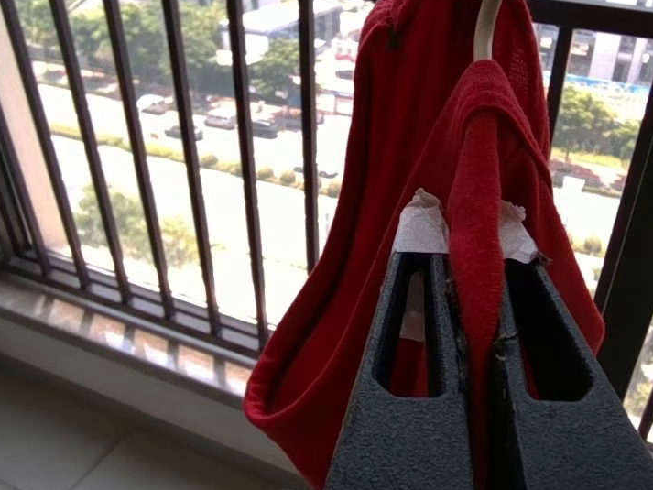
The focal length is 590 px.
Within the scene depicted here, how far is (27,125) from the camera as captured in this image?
1.427 metres

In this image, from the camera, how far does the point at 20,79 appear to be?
4.504ft

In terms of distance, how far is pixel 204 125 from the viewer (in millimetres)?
1153

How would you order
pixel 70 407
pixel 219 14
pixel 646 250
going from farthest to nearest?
pixel 70 407 > pixel 219 14 > pixel 646 250

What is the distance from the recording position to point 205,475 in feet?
4.804

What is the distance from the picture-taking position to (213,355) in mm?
1356

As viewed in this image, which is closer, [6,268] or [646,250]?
[646,250]

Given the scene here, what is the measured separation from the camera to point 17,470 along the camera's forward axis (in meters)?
1.528

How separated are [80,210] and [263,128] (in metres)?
0.603

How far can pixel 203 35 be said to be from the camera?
1070 mm

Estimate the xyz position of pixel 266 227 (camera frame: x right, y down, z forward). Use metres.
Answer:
(-0.111, -0.034, 1.170)

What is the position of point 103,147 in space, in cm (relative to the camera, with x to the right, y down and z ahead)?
(-46.2, -20.7, 132.1)

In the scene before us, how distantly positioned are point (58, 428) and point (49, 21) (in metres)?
0.995

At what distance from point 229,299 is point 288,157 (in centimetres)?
38.1

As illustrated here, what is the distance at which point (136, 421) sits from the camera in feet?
5.091

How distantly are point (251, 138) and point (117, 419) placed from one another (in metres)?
0.907

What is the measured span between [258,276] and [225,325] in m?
0.195

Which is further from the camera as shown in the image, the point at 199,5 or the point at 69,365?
the point at 69,365

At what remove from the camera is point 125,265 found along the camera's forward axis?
1.461 m

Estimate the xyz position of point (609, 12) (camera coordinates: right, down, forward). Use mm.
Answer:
(341, -282, 673)

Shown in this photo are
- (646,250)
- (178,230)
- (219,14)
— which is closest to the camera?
(646,250)

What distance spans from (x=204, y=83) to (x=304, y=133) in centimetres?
22.2
